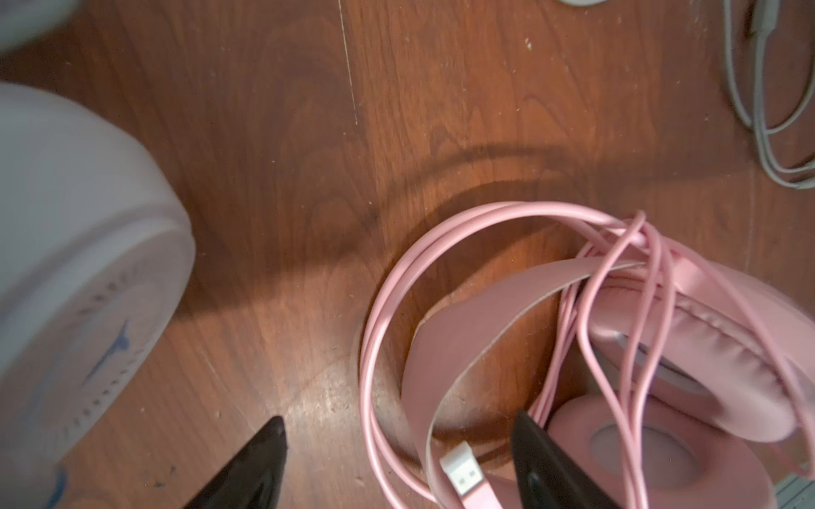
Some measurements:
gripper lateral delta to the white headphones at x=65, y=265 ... left 63 mm
